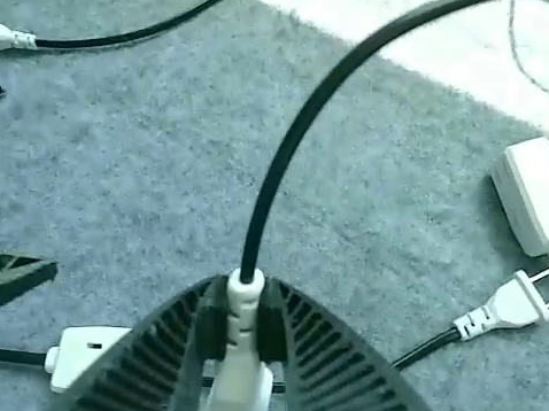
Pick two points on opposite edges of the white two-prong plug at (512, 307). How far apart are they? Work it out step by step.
True size ≈ 2.0 cm
Endpoints: (506, 282), (517, 328)
Apparent size = √((517 - 506)² + (328 - 282)²) = 47 px
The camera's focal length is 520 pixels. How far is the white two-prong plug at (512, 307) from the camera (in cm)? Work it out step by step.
Depth = focal length × true size / apparent size = 520 × 2.0 / 47 = 22.1 cm
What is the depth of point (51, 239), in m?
0.263
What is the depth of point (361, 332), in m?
0.235
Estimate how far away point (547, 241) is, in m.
0.222
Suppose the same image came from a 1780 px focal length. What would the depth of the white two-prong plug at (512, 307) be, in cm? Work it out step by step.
Depth = focal length × true size / apparent size = 1780 × 2.0 / 47 = 75.7 cm
